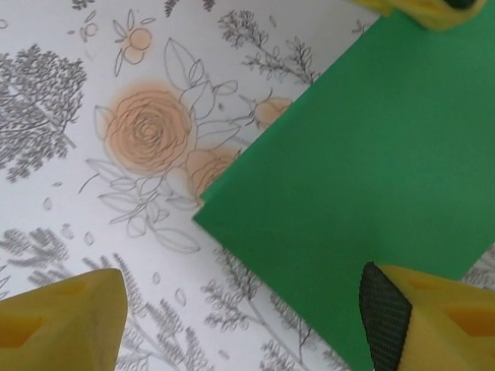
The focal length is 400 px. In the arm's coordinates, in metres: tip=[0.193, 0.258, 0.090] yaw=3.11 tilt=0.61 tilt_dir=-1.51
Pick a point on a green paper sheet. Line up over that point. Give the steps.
Green paper sheet: pixel (424, 141)
Where the gripper would land: (249, 269)
Gap right in the picture ≈ 0.057 m
Gap up in the picture ≈ 0.038 m
Picture right, in the arm's axes = (cos(yaw), sin(yaw)) = (cos(3.11), sin(3.11)) = (-1.000, 0.032)
Picture up, in the arm's axes = (-sin(yaw), cos(yaw)) = (-0.032, -1.000)
Move = gap right · picture right + gap up · picture up = 0.057 · (-1.000, 0.032) + 0.038 · (-0.032, -1.000) = (-0.058, -0.036) m
Goal = tip + move = (0.193, 0.258) + (-0.058, -0.036) = (0.135, 0.222) m
Length of the move = √((-0.058)² + (-0.036)²) = 0.068 m
Lined up already (within 0.02 m)? 0.068 ≥ 0.02, so no
